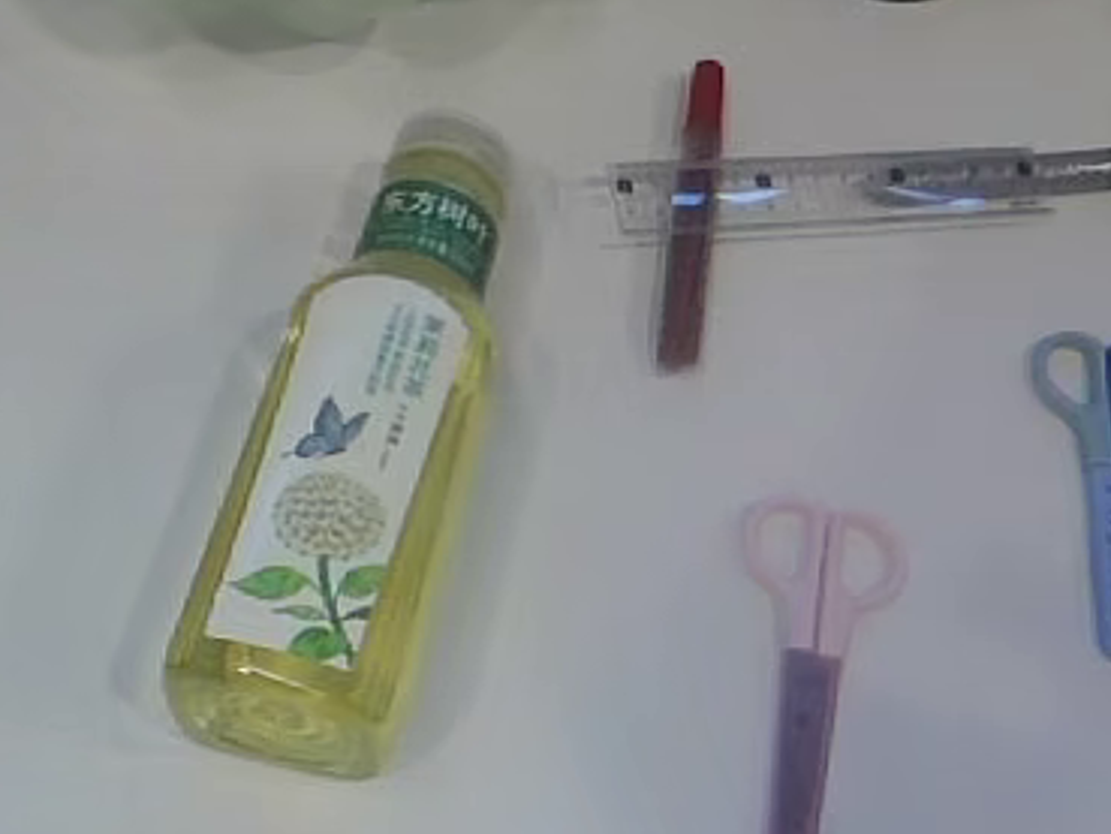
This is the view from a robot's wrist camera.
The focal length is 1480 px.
To pick up the bottle at (299, 630), how wide is it across?
Maybe 61 mm.
How far does the bottle at (299, 630) extend at its longest?
I'd guess 204 mm.
